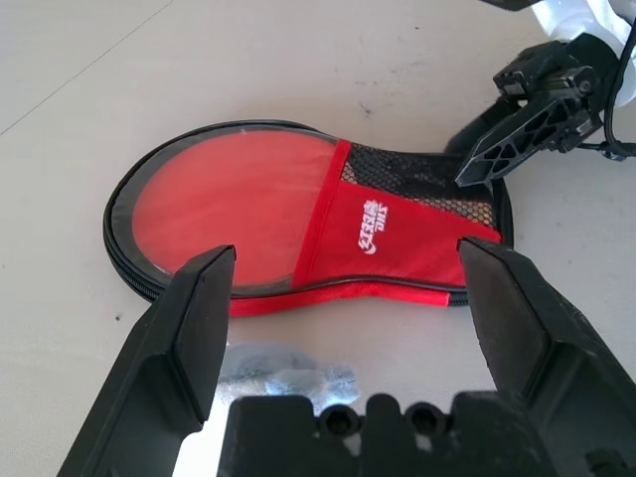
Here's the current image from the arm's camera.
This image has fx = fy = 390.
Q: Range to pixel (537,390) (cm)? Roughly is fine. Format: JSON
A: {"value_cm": 8}
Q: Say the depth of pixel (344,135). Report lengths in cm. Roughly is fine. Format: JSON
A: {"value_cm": 38}
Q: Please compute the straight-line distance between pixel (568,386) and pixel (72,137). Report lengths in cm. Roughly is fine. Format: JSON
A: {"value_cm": 46}
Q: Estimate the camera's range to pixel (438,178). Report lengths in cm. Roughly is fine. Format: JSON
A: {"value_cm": 30}
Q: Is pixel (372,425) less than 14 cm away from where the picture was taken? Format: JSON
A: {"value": true}
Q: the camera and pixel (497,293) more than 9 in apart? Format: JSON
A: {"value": false}
